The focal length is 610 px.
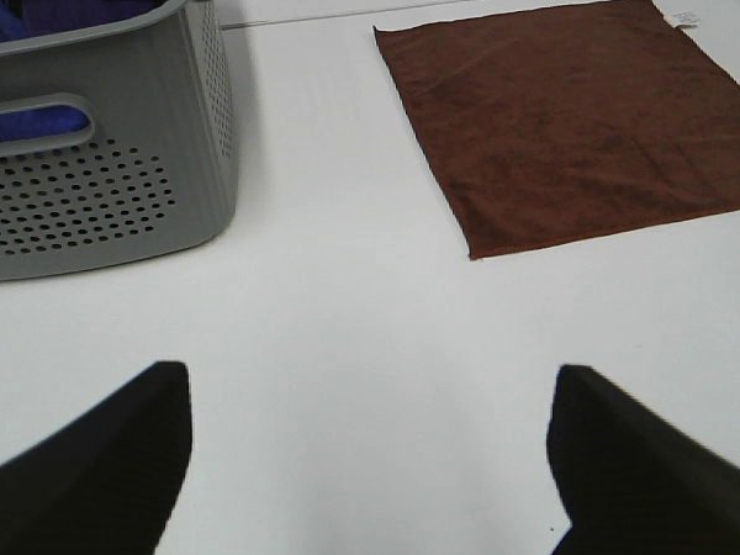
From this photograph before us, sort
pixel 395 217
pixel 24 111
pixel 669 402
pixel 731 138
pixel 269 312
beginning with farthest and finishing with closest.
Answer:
pixel 731 138 → pixel 395 217 → pixel 269 312 → pixel 669 402 → pixel 24 111

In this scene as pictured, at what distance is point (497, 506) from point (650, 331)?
0.167 meters

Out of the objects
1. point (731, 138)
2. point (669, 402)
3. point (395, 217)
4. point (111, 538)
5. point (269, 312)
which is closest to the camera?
point (111, 538)

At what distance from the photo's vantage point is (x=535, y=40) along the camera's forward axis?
0.648 metres

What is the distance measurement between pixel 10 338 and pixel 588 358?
0.391 meters

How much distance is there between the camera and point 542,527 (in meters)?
0.345

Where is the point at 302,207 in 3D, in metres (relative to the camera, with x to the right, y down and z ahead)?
(-0.055, -0.057, 0.497)

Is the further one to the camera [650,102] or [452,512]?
[650,102]

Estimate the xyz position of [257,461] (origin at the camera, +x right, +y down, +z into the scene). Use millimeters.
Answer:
(-67, 109, 369)

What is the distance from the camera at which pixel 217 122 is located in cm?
43.3

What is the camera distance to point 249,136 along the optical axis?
0.554 metres

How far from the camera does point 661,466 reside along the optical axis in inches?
3.30

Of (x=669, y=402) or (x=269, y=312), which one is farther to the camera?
(x=269, y=312)

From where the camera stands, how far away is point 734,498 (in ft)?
0.249

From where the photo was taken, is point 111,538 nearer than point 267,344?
Yes

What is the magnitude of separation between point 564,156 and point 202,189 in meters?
0.310

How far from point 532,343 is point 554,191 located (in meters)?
0.152

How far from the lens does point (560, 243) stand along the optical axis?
1.546 feet

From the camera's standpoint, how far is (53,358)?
0.413 m

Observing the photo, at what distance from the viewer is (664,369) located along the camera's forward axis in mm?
404

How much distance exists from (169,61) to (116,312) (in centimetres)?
18.5

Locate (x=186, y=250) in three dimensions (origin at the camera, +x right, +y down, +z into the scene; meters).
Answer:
(-0.141, -0.021, 0.469)

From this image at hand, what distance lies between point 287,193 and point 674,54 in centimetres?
43.5
